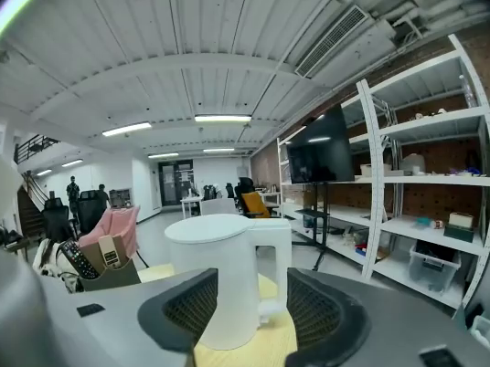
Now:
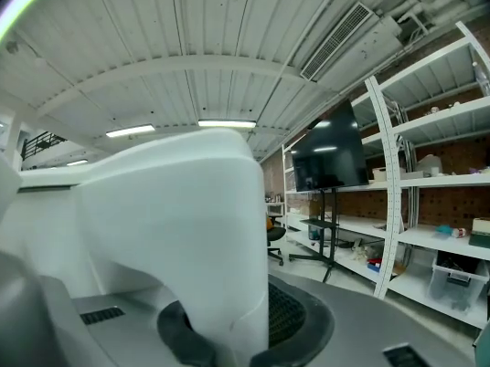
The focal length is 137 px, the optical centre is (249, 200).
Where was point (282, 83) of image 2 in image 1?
[276, 79]
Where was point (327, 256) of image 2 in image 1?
[320, 242]
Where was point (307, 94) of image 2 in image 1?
[301, 89]
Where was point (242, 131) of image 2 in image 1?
[238, 125]
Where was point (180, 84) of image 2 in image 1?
[176, 81]
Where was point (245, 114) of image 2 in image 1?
[240, 108]
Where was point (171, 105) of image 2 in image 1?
[167, 101]
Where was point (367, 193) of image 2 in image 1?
[356, 185]
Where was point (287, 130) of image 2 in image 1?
[282, 121]
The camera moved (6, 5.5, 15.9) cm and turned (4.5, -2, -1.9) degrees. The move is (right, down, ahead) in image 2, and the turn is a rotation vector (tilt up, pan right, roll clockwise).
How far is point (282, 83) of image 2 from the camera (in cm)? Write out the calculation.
In image 1: (276, 79)
Lens distortion: too large to triangulate
Estimated depth ≈ 192.6 cm
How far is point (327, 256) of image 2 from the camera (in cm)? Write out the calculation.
In image 1: (320, 242)
Lens distortion: too large to triangulate
Estimated depth ≈ 154.3 cm
